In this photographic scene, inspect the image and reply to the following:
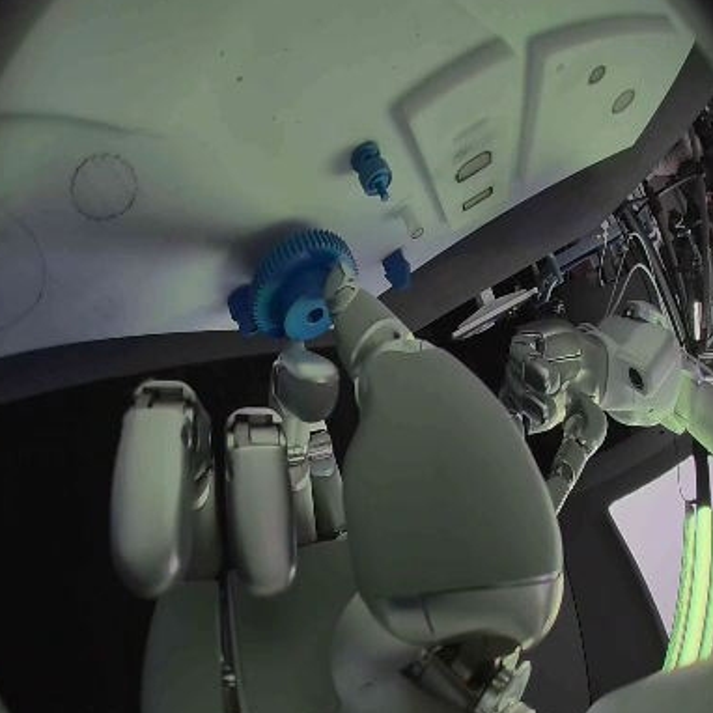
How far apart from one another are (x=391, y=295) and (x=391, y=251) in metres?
0.113

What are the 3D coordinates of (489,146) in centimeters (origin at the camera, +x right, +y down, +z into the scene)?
(7.2, -9.4, 10.9)

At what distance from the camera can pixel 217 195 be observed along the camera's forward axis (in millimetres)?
79

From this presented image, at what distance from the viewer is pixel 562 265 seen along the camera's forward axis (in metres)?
0.948

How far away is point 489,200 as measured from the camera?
0.550 feet

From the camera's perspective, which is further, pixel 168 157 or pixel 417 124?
pixel 417 124

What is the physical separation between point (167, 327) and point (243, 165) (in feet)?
0.322

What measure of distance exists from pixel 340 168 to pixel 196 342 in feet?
0.509

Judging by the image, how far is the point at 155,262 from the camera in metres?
0.085

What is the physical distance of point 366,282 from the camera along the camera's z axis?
0.223m

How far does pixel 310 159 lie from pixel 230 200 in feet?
0.110

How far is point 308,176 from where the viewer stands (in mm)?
95

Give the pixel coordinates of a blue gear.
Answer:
[297,288]

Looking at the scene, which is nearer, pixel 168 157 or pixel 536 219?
pixel 168 157

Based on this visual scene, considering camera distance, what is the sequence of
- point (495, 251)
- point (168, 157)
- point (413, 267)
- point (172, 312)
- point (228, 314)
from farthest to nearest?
point (495, 251), point (413, 267), point (228, 314), point (172, 312), point (168, 157)

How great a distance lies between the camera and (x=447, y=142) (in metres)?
0.102

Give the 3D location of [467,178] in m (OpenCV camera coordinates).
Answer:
(0.067, -0.089, 0.133)

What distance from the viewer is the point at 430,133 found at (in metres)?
0.095
